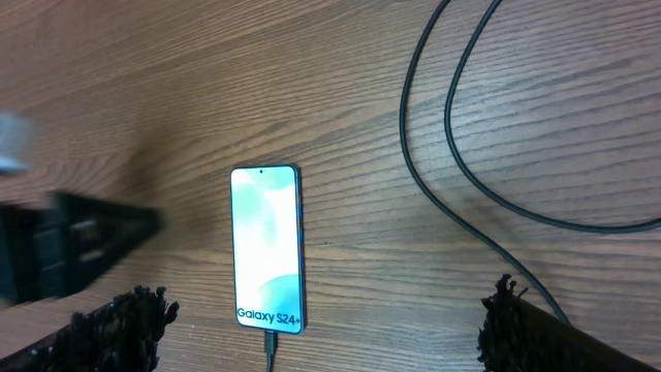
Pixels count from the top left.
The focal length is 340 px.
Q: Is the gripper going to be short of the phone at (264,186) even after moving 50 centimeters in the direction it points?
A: No
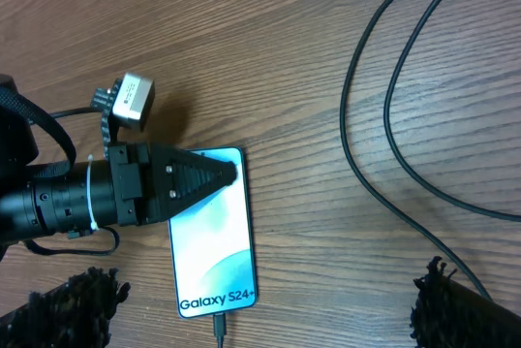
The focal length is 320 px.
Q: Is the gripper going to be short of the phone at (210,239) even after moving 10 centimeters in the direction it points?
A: Yes
